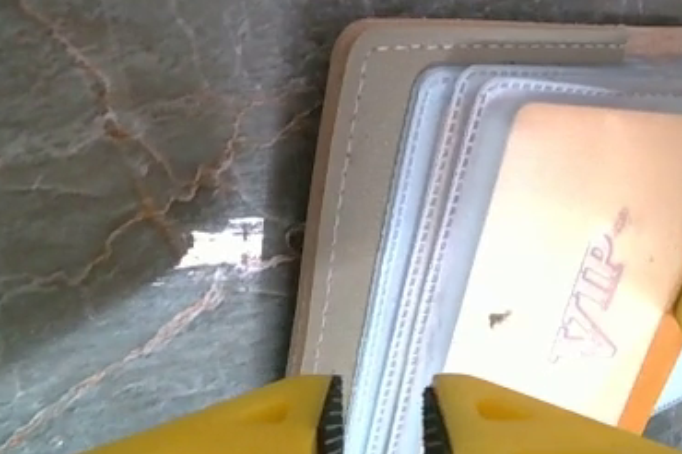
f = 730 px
**Question:** Along the tool's pointing axis, how far past the tip is the orange card at [585, 248] in cm? Number only.
**Answer:** 3.6

**Question:** left or right for the orange card at [585, 248]
**Answer:** right

